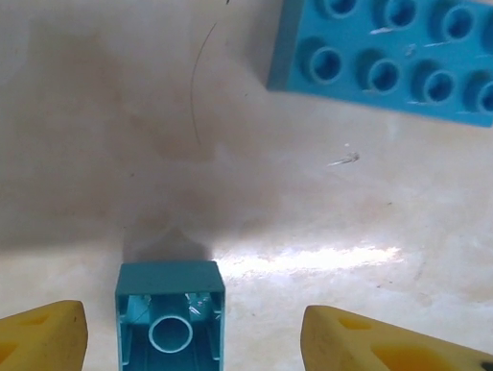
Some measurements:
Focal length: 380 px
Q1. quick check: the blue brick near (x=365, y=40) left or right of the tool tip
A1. Right, as far as I can tell.

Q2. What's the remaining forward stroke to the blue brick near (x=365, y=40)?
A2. The blue brick near (x=365, y=40) is 3.6 cm ahead.

